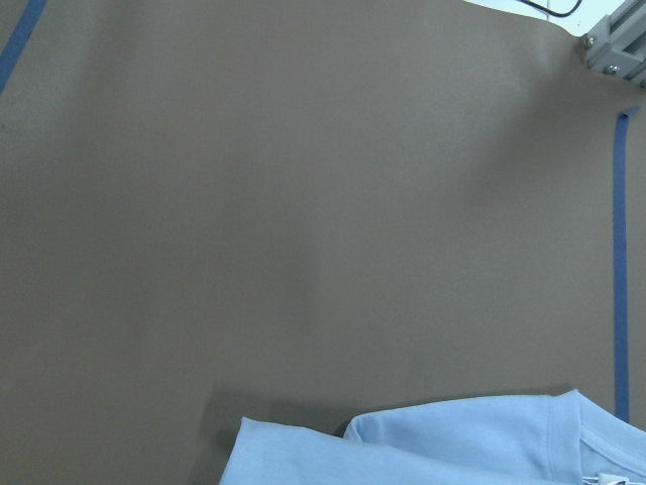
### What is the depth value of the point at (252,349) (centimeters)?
approximately 24.9 cm

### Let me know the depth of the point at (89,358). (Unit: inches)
approximately 9.1 in

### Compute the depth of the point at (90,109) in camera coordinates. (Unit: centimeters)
approximately 26.8 cm

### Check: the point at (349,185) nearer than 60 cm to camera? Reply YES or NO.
YES

